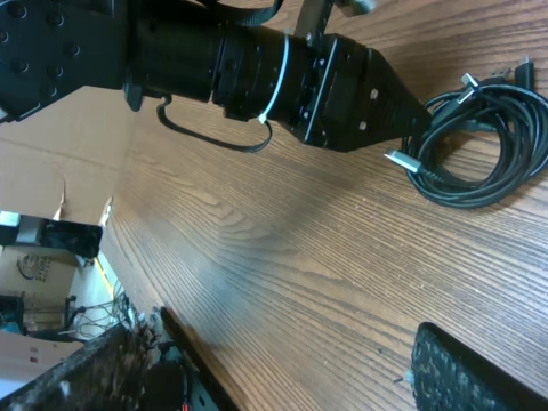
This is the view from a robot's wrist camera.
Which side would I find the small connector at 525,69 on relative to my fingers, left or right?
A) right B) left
A
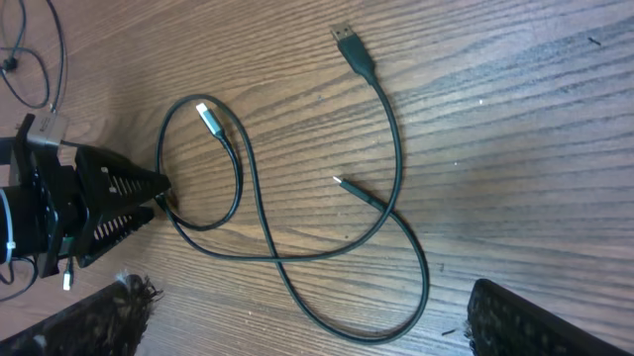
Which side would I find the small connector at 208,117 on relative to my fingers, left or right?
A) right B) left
B
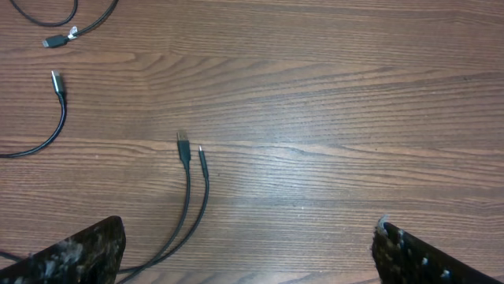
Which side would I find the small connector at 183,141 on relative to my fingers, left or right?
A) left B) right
A
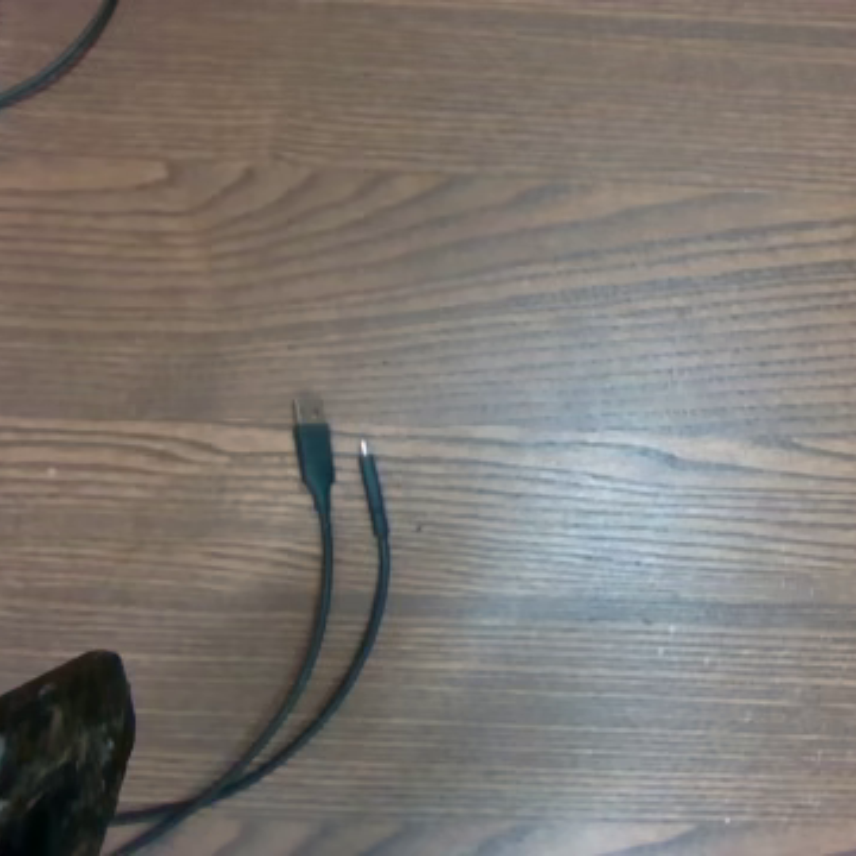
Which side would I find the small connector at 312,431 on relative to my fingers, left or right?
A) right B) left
B
